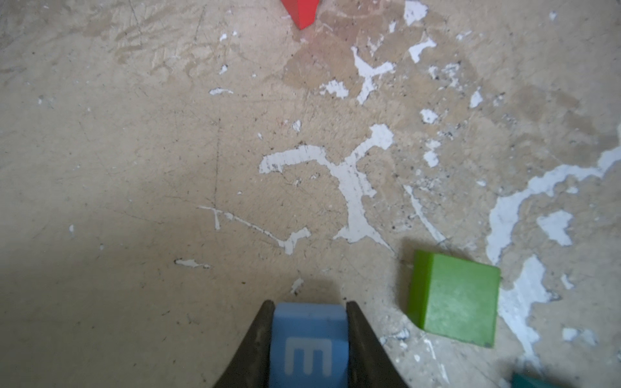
Sliding the green cube at (453, 288) straight sideways out of the frame, which way is the longer trip, right or left? Answer in JSON.
=> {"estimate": "left"}
Is it wrong to say that the blue block at (309, 349) sits right of the green cube at (453, 288) from the camera's point of view? Answer in JSON.
=> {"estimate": "yes"}
Which of the blue block at (309, 349) or the green cube at (453, 288) would a wiper moving downward from the image's top border reach sooner? Answer in JSON.
=> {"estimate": "the green cube"}
Scanning this photo from top to bottom, which of the blue block at (309, 349) or the green cube at (453, 288) do you reach last? Answer in JSON.
=> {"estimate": "the blue block"}
